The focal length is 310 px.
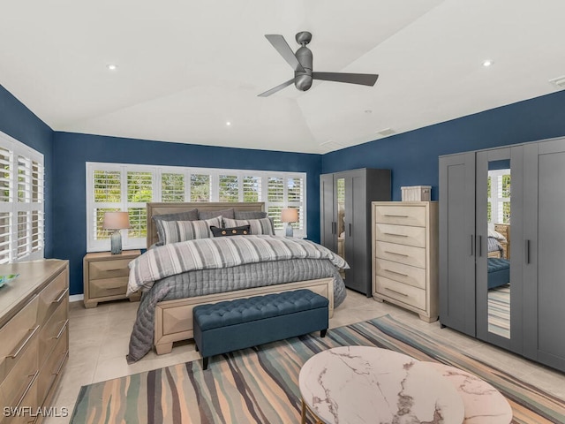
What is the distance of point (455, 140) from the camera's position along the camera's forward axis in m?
3.82

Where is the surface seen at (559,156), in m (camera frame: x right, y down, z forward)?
(2.23, -0.44, 2.46)

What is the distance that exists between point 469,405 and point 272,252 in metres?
2.20

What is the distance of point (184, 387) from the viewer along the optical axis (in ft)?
7.61

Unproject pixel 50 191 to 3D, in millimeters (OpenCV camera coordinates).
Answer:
(-3126, -280, 4117)

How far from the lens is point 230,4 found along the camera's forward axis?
1.99 metres

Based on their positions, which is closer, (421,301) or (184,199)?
(421,301)

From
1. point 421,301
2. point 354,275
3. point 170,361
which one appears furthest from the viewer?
point 354,275

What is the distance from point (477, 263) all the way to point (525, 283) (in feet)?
1.45

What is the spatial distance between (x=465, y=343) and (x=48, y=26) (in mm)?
4285

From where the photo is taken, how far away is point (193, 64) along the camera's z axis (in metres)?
2.85

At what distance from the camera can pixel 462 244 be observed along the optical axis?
3.21m

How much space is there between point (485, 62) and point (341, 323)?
2.97 metres

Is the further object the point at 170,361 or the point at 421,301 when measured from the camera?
the point at 421,301

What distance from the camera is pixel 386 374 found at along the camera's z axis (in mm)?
1751

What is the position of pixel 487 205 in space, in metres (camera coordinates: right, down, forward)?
(1.99, -0.06, 2.96)

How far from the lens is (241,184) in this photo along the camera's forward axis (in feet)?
18.3

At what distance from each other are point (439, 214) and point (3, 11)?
156 inches

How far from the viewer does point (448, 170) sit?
332 centimetres

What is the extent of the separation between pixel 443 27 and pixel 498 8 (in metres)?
0.36

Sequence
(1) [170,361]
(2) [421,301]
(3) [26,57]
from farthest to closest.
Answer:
(2) [421,301] → (1) [170,361] → (3) [26,57]

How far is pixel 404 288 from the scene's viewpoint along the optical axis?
3.91 metres

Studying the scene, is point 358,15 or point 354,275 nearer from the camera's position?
point 358,15
